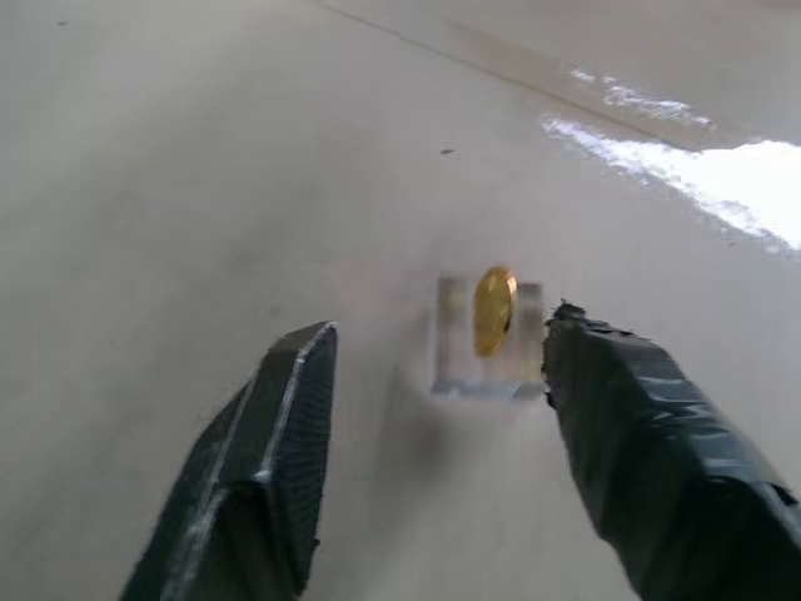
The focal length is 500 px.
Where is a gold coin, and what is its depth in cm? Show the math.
Position in the image: (496, 311)
Opposite edges: (495, 267), (495, 353)
Size in the image = 353 - 267 = 86 px
Actual size ≈ 2.1 cm
Depth = focal length × actual size / size in the image = 500 × 2.1 / 86 = 12.2 cm
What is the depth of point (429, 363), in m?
0.134
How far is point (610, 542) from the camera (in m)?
0.073
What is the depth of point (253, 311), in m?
0.140
